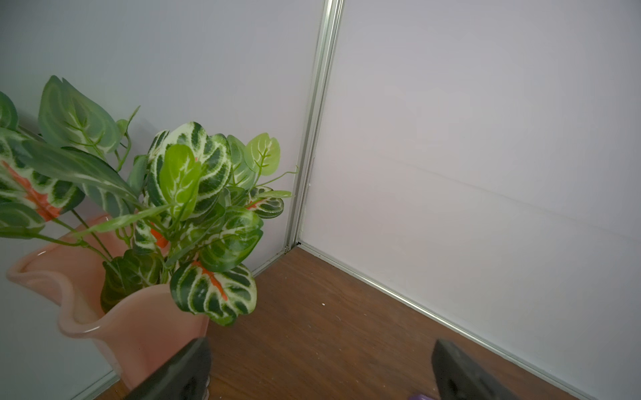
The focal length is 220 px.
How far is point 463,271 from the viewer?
1.707 feet

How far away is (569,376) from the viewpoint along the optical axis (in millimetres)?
455

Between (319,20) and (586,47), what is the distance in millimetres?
482

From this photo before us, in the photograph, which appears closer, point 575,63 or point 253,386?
point 253,386

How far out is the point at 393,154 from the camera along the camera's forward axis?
542 millimetres

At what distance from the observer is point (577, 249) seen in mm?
410

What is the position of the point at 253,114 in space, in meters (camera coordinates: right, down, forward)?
(-0.126, -0.172, 0.426)

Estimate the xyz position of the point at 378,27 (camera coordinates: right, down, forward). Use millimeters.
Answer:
(129, -380, 496)

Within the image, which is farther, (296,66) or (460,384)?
(296,66)

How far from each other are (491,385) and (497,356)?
1.931ft

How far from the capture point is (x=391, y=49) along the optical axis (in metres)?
0.49

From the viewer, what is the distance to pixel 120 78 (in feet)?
0.81

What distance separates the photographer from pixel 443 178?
49.8 cm

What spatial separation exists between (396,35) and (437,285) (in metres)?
0.55

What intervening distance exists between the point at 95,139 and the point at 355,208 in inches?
20.76

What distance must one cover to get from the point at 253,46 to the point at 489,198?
523 millimetres

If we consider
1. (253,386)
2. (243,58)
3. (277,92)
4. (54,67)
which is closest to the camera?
(54,67)

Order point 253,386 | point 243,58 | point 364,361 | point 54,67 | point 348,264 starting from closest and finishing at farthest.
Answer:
1. point 54,67
2. point 253,386
3. point 243,58
4. point 364,361
5. point 348,264

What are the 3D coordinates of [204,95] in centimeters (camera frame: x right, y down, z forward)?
(-17.1, -16.0, 33.1)

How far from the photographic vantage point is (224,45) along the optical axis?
1.098 feet

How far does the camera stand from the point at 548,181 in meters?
0.41

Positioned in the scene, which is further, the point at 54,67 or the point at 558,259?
the point at 558,259

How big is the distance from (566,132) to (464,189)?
17.0 cm
